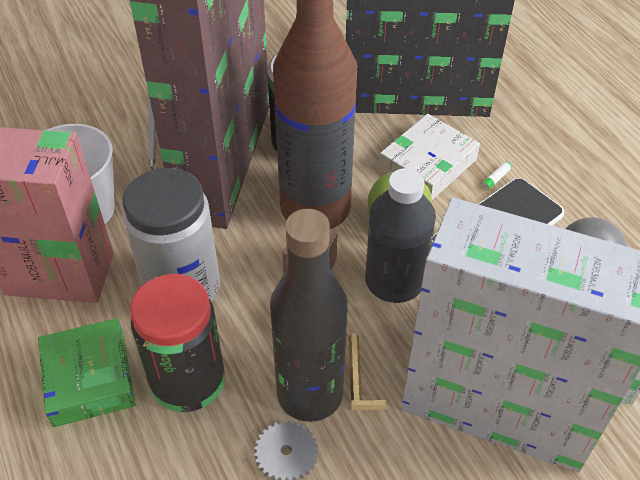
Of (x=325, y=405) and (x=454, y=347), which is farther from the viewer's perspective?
(x=325, y=405)

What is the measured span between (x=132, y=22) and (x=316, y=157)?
1.471ft

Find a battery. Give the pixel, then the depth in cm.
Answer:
[496, 176], 89.8 cm

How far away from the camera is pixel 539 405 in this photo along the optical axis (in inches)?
25.24

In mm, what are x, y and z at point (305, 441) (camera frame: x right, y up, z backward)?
(-12, -172, -703)

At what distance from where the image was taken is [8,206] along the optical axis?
0.700 metres

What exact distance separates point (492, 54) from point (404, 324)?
32.5 cm

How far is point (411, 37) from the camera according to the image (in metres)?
0.890

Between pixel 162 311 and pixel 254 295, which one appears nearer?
pixel 162 311

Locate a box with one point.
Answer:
(524, 333)

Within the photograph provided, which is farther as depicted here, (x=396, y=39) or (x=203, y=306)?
(x=396, y=39)

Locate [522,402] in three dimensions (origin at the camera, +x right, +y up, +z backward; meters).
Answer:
(0.159, -0.128, -0.647)

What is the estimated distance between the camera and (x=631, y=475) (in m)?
0.693

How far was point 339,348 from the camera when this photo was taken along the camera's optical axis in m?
0.652

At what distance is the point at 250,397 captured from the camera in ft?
2.422

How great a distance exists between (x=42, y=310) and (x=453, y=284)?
1.403 ft

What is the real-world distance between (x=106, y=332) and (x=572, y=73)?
0.647 m

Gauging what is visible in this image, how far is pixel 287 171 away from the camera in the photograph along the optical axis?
80.8 cm

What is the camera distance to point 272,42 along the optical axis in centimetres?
106.2
